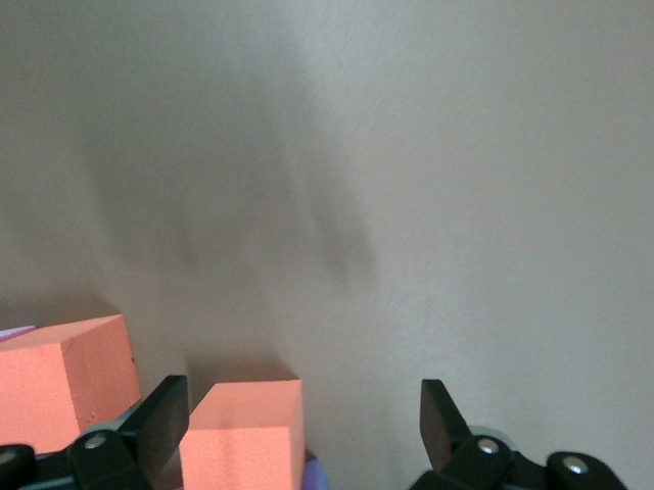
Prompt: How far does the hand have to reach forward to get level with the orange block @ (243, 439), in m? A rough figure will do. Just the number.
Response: 0.02

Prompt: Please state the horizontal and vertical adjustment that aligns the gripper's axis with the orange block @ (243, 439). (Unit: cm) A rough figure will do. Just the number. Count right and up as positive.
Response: [-3, -3]

